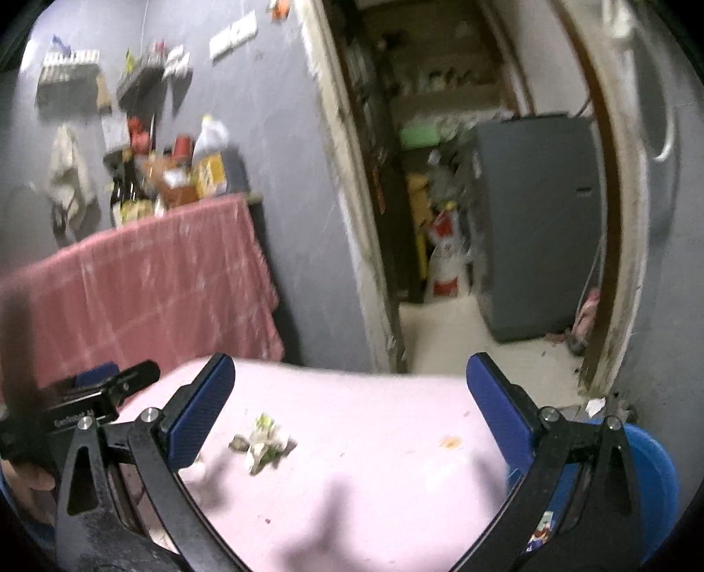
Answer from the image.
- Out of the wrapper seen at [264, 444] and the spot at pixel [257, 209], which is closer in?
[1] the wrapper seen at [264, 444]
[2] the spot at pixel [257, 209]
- [1] the wrapper seen at [264, 444]
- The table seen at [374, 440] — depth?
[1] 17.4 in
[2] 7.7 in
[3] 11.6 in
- [2] 7.7 in
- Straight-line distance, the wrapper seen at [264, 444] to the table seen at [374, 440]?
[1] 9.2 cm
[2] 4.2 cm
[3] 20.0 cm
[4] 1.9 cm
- [1] 9.2 cm
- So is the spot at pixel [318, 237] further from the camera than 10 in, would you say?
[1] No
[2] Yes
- [2] Yes
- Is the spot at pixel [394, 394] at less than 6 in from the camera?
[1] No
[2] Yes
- [1] No
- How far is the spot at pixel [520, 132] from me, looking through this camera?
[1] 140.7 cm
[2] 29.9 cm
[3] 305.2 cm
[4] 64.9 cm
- [4] 64.9 cm
